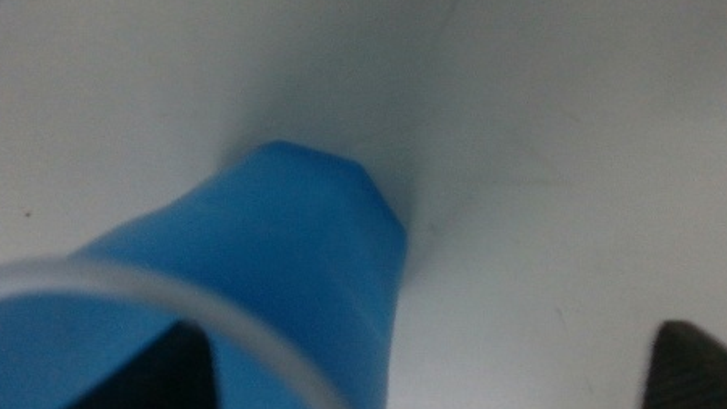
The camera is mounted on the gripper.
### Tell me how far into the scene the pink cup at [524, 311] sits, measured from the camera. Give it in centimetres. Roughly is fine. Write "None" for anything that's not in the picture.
None

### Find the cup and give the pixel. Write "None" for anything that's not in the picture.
[260, 317]

